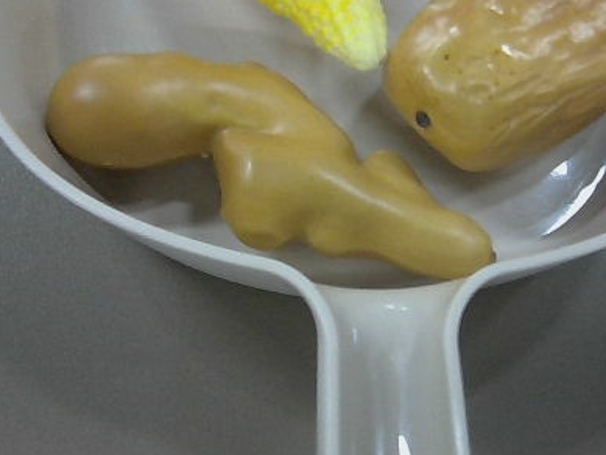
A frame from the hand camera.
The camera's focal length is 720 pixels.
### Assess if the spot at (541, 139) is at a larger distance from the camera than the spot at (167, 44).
Nope.

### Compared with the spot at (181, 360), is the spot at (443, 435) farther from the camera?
Nope.

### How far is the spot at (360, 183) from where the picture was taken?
Roughly 20.4 centimetres.

